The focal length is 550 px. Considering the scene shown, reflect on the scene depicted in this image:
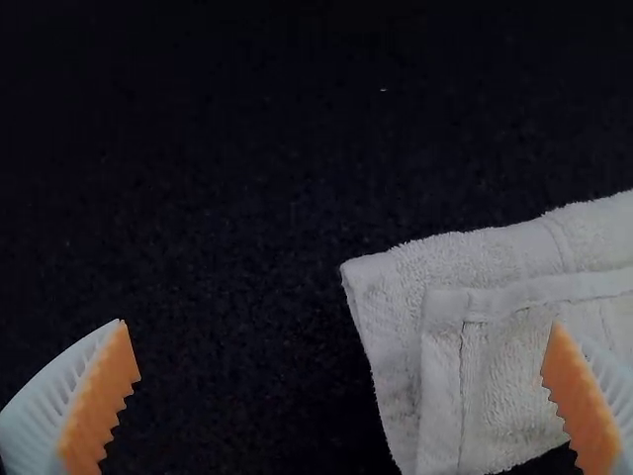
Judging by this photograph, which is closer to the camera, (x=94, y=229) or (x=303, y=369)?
(x=303, y=369)

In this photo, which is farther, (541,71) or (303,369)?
(541,71)

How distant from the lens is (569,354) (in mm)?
109

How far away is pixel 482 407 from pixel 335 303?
0.263 ft

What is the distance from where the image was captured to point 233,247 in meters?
0.230

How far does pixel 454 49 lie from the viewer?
27.4 centimetres

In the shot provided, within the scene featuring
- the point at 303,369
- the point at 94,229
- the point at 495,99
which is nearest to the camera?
the point at 303,369

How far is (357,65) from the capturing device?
270mm

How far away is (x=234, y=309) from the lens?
0.219 meters

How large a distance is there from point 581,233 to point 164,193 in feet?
0.603

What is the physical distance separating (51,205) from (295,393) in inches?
6.21

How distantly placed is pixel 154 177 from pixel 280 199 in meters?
0.064

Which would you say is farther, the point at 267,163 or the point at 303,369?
the point at 267,163

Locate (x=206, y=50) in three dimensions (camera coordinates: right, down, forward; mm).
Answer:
(-78, -110, 279)

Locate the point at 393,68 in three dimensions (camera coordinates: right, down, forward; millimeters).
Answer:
(25, -92, 269)

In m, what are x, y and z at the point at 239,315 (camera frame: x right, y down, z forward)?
(-0.043, 0.028, 0.218)

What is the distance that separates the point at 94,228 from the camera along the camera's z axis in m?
0.236

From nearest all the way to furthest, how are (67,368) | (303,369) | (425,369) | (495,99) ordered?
1. (67,368)
2. (425,369)
3. (303,369)
4. (495,99)

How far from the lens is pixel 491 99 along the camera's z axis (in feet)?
0.853

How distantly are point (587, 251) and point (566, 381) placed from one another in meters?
0.101

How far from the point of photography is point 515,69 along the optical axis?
26.9cm

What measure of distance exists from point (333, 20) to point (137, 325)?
194 millimetres

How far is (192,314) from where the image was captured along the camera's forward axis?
218 millimetres
